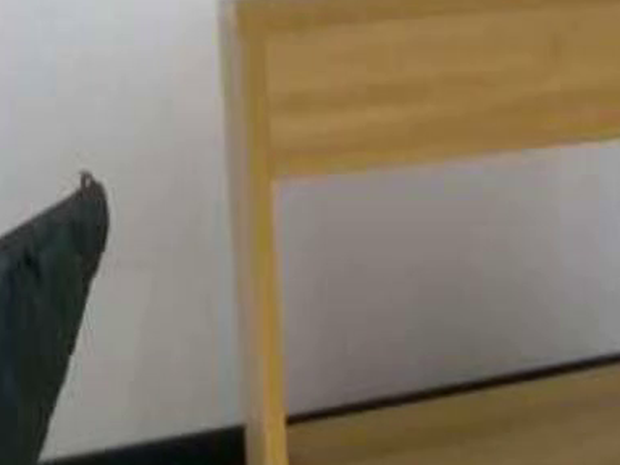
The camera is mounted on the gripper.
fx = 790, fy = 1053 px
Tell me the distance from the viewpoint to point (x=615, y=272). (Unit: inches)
Its depth is about 41.0 inches.

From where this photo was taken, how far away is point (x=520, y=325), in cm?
Maybe 103.7 centimetres.

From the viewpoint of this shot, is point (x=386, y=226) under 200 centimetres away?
yes

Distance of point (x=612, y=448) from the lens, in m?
Looks like 0.773 metres.

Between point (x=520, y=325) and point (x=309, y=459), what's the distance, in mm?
It's about 376 millimetres.

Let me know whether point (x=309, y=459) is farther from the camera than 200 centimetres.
no

